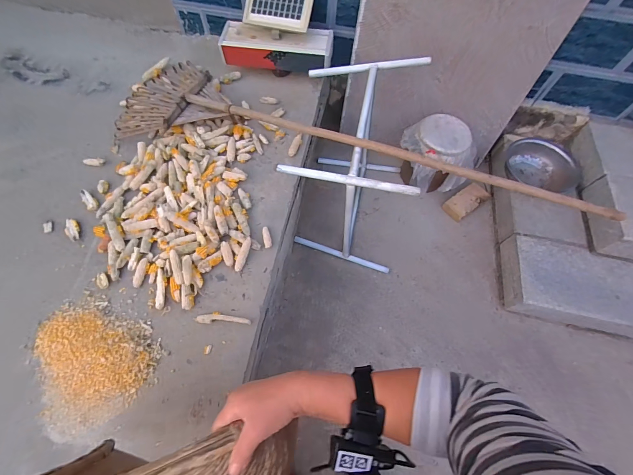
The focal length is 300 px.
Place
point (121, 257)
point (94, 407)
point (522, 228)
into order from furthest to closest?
point (522, 228) → point (121, 257) → point (94, 407)

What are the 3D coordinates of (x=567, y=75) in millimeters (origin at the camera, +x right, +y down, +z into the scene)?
(992, -640, 1189)

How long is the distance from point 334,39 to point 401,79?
1.107 feet

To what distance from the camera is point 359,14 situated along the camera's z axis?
3.824 ft

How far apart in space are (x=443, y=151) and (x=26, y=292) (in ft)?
5.155

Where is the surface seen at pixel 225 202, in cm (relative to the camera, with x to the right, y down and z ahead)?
(-31.8, -12.4, 105.9)

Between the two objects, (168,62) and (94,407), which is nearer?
(94,407)

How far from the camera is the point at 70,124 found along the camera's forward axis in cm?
118.2

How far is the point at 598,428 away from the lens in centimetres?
108.6

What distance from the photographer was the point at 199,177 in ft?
3.549

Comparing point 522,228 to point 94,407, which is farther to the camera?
point 522,228

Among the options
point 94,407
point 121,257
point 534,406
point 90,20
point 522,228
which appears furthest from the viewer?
point 90,20

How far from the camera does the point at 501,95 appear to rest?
1.281 m

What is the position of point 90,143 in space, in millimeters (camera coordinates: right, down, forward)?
(-878, -367, 1171)

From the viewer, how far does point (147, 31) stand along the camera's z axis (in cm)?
140.0

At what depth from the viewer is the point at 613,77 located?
3.717ft

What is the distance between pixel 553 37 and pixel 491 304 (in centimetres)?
102.6

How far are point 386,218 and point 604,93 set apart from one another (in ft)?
3.187

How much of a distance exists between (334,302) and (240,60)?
106.4 cm

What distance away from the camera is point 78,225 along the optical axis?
1038 mm

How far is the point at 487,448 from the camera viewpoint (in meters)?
0.240

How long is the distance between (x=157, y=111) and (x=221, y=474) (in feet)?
4.144

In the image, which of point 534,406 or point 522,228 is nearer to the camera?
point 534,406
